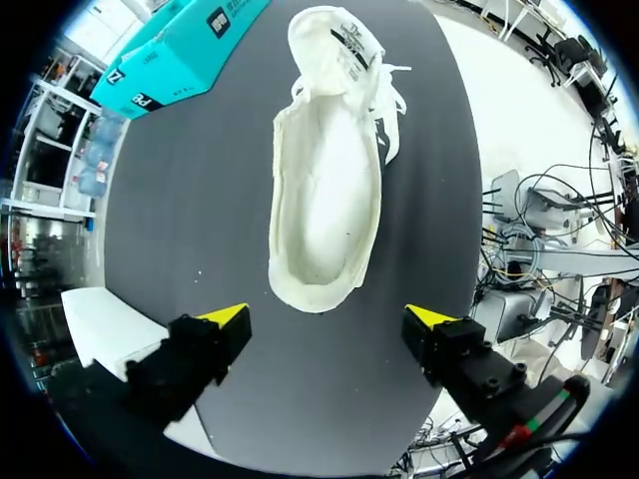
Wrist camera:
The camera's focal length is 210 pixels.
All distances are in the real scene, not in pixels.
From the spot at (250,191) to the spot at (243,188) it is 0.01 meters.
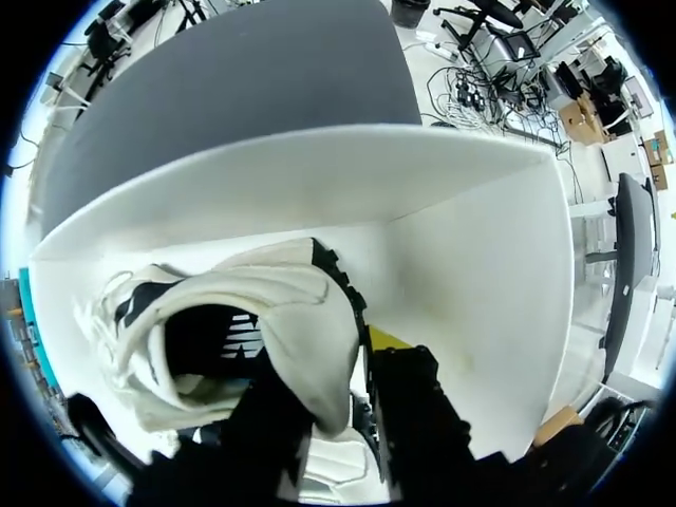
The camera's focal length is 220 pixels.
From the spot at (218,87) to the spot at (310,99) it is 0.12 meters.
